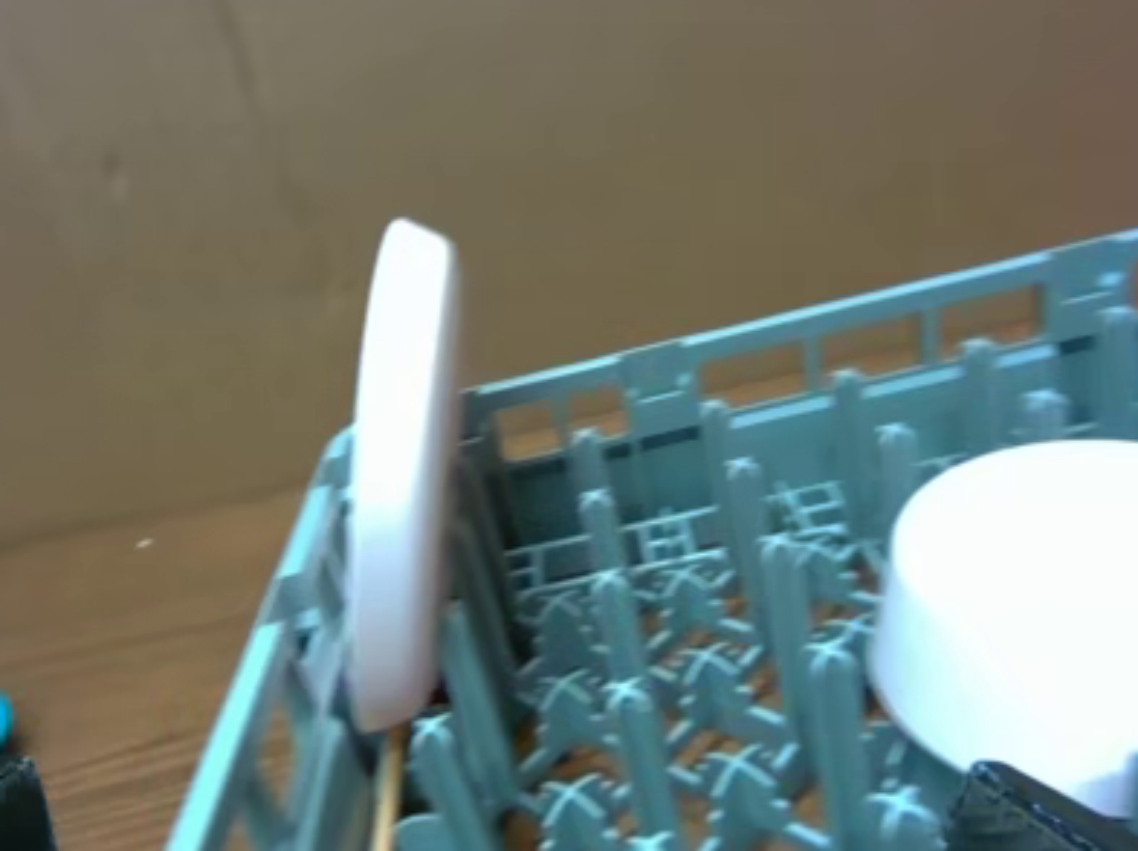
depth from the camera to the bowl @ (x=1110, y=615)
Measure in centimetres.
22.1 cm.
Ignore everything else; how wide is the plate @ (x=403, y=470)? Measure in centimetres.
roughly 2.8 cm
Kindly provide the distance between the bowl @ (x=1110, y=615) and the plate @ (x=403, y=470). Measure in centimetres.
~17.9 cm
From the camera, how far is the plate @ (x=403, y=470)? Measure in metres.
About 0.261 m from the camera.
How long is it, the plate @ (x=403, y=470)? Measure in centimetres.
My estimate is 16.2 cm.
